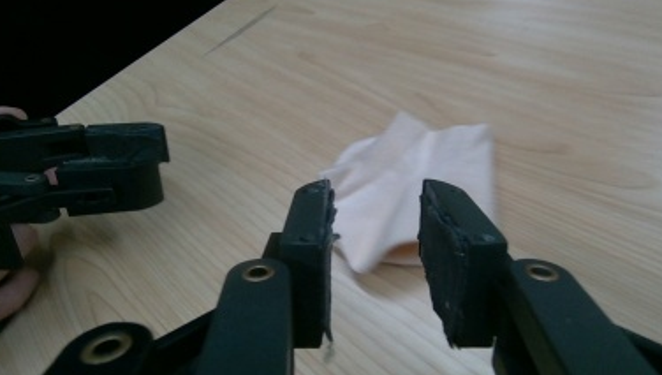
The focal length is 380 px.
pixel (x=256, y=159) depth from viewpoint (centimeters) = 25.6
proximity winner pixel (x=506, y=53) vs pixel (x=423, y=294) = pixel (x=423, y=294)
pixel (x=169, y=247) distance to camera (centimeters) = 22.9
depth to pixel (x=414, y=108) (centimeters) = 24.9
